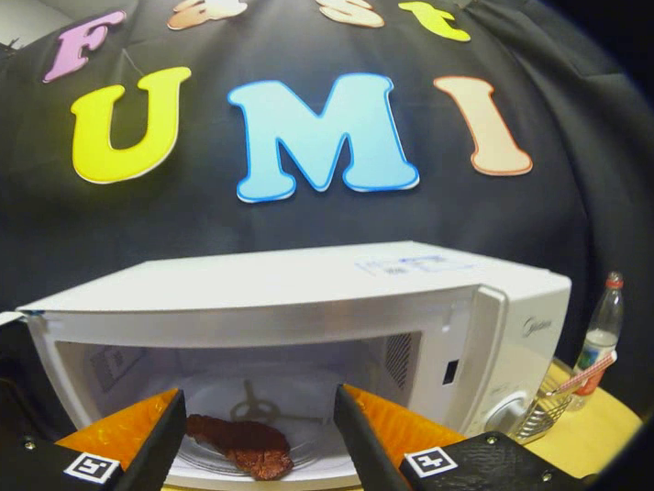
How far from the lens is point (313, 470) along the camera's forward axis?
0.187 m

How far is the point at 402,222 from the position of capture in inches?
21.40

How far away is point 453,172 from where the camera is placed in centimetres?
54.1

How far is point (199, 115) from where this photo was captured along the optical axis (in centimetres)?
52.6

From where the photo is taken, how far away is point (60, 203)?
0.458 meters

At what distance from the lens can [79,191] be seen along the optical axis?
1.546 ft

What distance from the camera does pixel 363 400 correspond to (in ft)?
0.410

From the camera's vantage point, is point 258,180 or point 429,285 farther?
point 258,180

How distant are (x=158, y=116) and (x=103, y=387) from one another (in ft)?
1.955

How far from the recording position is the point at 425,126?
546mm

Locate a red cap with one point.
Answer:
(614, 282)

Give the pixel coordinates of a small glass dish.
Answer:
(540, 415)

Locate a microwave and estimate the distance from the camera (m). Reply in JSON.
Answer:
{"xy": [306, 300], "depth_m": 0.138}

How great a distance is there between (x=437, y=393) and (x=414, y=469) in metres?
0.114

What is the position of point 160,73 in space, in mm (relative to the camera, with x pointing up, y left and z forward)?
(482, 350, 513)

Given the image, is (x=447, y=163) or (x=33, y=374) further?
(x=447, y=163)

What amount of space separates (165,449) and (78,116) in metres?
0.795

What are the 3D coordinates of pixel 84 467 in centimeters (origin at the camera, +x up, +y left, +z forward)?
(-7.2, 6.4, 3.9)

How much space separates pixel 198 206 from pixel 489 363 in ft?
1.752

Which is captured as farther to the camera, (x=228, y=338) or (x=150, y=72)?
(x=150, y=72)
